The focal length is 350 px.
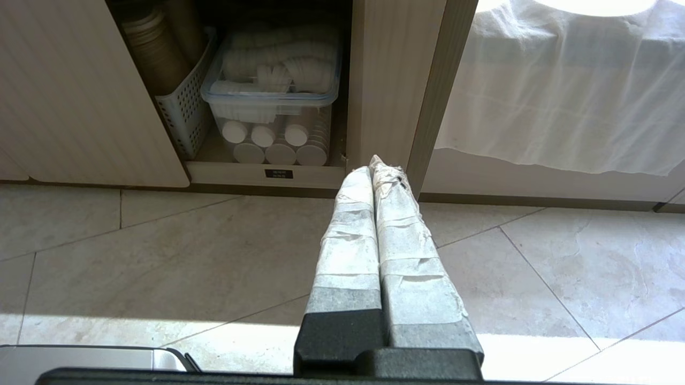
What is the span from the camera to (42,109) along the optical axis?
28.26 inches

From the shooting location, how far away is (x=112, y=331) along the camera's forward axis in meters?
0.719

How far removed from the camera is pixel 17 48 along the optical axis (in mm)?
615

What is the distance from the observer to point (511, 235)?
88.8 centimetres

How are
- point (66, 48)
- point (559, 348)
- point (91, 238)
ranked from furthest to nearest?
point (91, 238) > point (559, 348) > point (66, 48)

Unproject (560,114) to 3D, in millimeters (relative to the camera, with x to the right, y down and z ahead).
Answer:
(439, -164, 691)

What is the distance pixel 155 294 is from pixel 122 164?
32.9 centimetres

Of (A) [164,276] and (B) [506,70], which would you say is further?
(A) [164,276]

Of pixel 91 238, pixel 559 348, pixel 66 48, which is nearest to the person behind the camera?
pixel 66 48

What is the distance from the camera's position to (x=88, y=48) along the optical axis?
0.613 metres

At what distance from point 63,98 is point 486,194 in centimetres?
99.9

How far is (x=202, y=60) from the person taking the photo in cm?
87.6

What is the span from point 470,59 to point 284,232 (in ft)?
1.897

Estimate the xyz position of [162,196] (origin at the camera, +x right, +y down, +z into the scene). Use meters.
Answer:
(-0.499, 0.005, 0.948)

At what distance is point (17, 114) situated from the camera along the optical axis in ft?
2.392

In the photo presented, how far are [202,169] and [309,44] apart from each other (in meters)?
0.430

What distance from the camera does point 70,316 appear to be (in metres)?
0.736

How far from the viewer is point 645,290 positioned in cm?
79.8

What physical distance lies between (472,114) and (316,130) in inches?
13.74

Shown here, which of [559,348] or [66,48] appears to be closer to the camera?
[66,48]

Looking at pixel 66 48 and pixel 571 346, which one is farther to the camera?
pixel 571 346

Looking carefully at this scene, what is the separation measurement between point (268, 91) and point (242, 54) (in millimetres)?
157

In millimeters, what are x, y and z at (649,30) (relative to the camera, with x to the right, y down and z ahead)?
(541, -291, 601)
